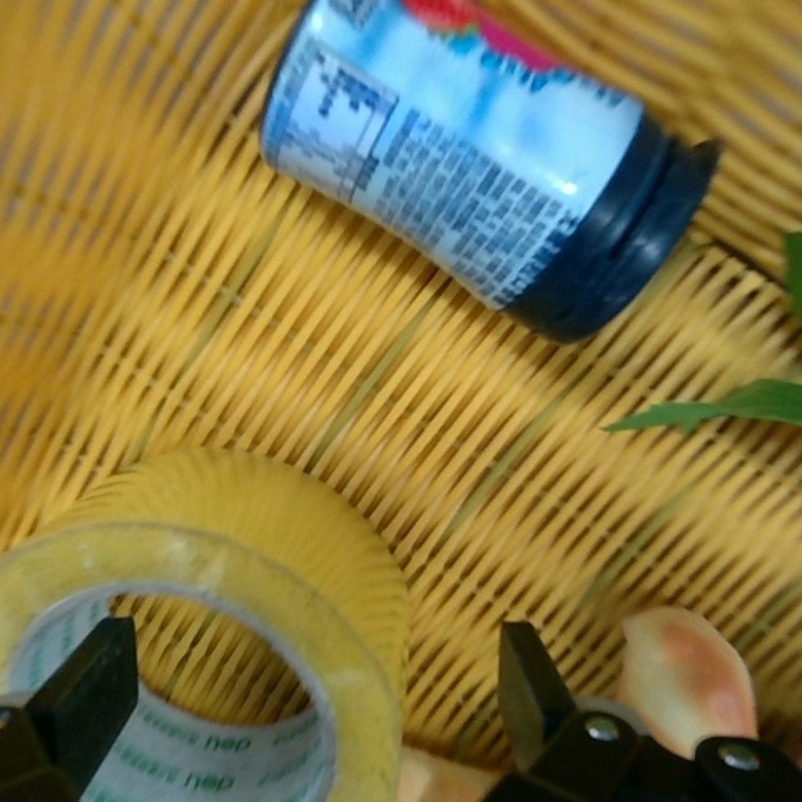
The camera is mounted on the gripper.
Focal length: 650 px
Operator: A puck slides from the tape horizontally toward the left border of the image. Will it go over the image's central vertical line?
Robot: no
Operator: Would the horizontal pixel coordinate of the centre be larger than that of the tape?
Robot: yes
